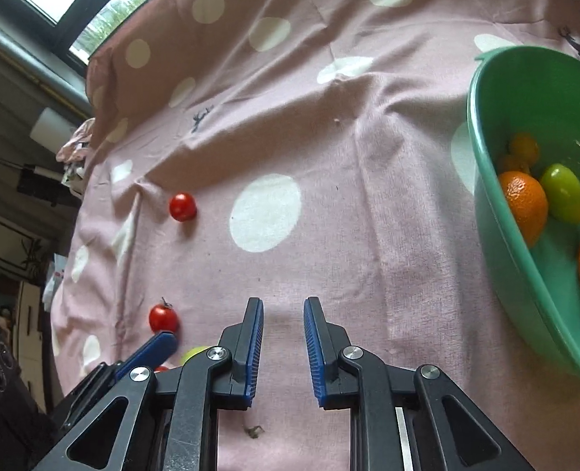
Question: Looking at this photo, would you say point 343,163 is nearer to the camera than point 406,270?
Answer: no

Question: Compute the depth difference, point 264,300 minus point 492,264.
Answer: roughly 78mm

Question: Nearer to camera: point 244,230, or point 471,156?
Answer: point 471,156

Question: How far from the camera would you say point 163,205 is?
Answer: roughly 267mm

